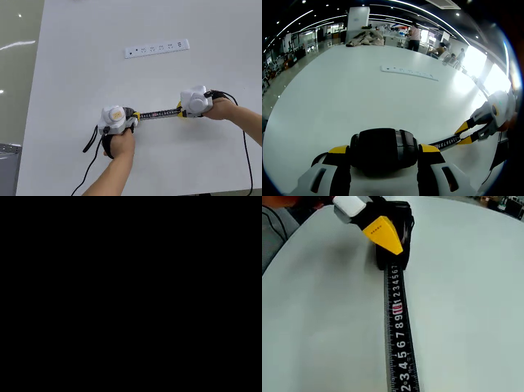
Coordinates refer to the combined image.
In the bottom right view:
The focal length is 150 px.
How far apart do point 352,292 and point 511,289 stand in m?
0.239

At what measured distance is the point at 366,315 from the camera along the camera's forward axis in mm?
170

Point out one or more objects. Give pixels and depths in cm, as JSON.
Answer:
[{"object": "blade", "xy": [397, 335], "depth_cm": 13.8}, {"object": "case", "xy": [396, 226], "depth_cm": 17.4}]

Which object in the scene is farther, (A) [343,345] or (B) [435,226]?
(B) [435,226]

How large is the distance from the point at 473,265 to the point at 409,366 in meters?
0.198

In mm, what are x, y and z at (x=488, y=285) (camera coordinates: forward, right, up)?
(200, 141, 19)

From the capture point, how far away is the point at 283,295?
0.657 ft

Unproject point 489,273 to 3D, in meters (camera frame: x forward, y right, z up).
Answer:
(0.218, 0.155, 0.041)

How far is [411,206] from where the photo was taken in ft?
1.362

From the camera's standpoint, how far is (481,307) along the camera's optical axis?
173 millimetres

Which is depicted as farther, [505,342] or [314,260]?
[314,260]

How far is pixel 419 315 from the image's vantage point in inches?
6.61

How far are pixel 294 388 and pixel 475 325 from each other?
0.216 meters

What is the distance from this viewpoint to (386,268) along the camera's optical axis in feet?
0.671

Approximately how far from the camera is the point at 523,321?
0.158 meters

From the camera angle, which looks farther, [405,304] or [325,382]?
[405,304]

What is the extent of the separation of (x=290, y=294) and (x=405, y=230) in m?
0.188

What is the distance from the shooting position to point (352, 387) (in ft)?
0.393
